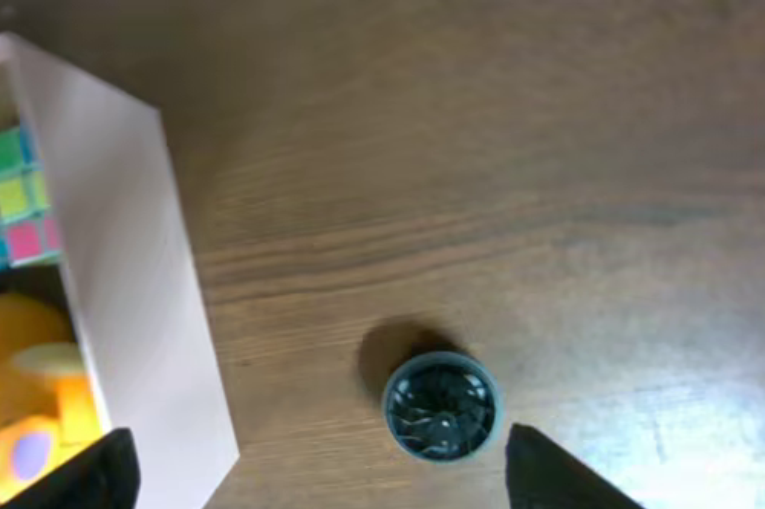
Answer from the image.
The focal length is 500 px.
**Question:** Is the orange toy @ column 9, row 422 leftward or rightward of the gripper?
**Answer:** left

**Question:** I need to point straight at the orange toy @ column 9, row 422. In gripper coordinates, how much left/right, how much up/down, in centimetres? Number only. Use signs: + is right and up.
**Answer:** (-10.1, -4.3)

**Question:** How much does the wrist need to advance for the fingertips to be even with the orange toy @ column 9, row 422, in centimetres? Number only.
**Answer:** 5.7

